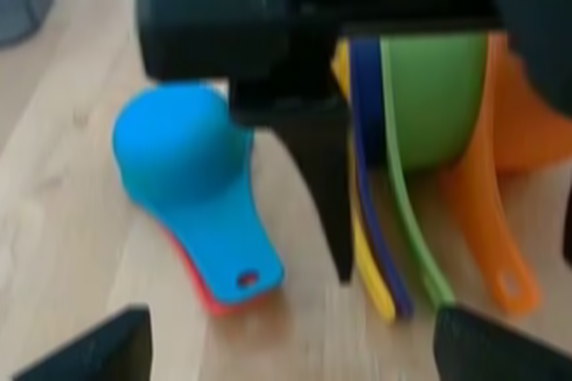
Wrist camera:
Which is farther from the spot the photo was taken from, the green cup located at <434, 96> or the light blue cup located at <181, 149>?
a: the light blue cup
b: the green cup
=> a
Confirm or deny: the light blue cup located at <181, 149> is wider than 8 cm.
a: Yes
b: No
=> b
